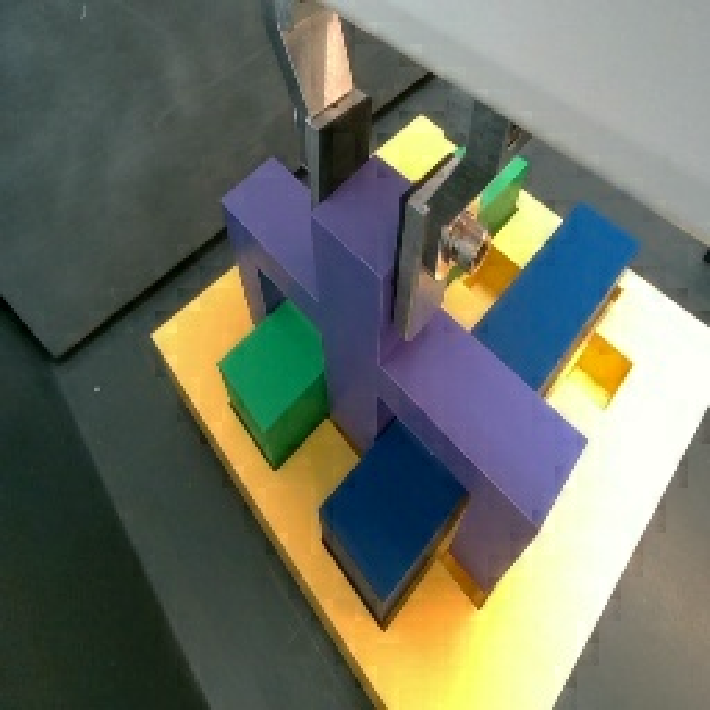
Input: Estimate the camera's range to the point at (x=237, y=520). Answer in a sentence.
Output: In this image, the depth of the point at (x=237, y=520) is roughly 10 inches.
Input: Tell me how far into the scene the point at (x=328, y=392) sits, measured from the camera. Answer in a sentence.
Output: The point at (x=328, y=392) lies at roughly 8 inches from the camera.
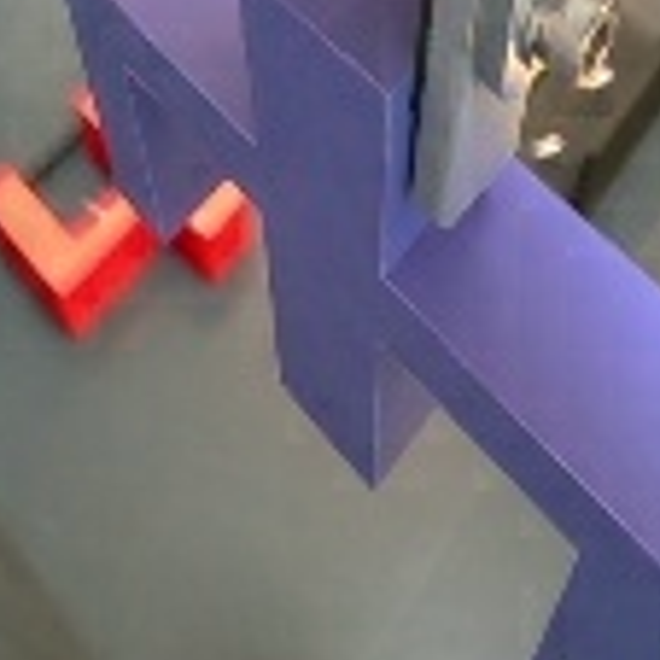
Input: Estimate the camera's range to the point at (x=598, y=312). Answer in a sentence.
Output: In this image, the depth of the point at (x=598, y=312) is roughly 6 inches.
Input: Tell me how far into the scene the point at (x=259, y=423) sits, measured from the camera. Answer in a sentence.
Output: The point at (x=259, y=423) lies at roughly 17 inches from the camera.
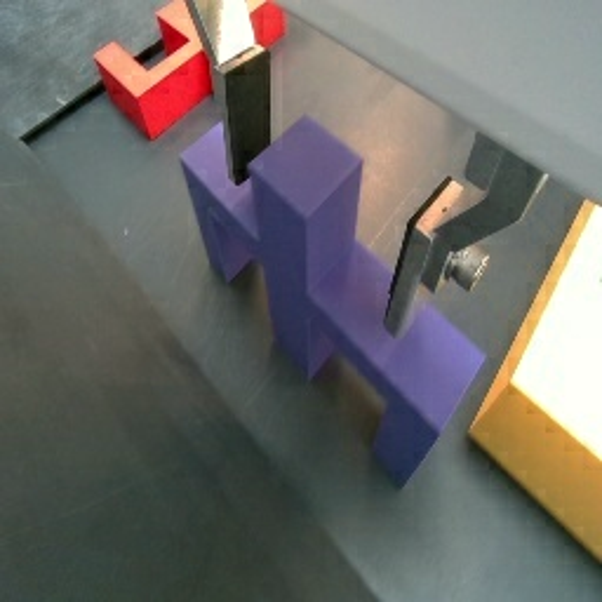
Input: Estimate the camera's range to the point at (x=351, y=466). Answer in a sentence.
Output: In this image, the depth of the point at (x=351, y=466) is roughly 7 inches.
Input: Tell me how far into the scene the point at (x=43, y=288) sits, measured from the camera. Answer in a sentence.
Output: The point at (x=43, y=288) lies at roughly 7 inches from the camera.
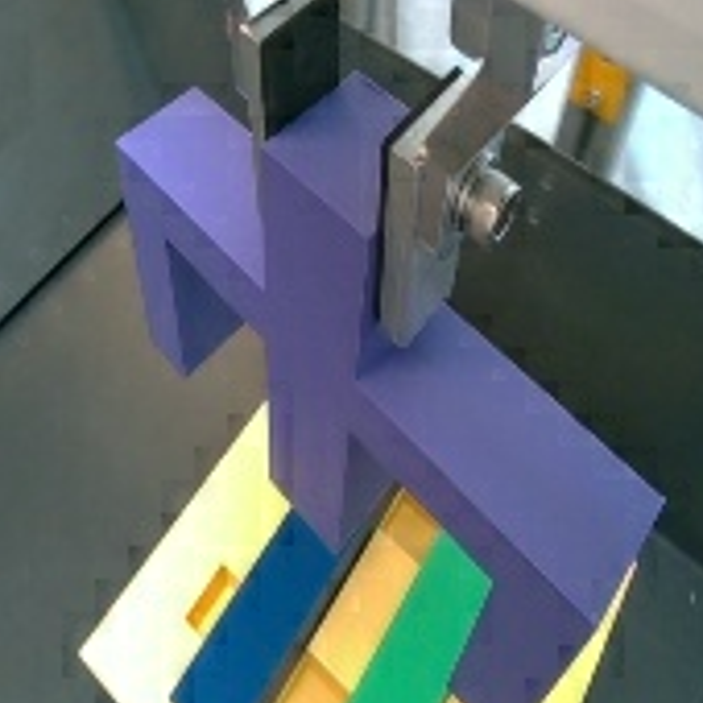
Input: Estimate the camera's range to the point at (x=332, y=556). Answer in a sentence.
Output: In this image, the depth of the point at (x=332, y=556) is roughly 14 inches.
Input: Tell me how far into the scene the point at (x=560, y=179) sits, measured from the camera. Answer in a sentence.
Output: The point at (x=560, y=179) lies at roughly 16 inches from the camera.
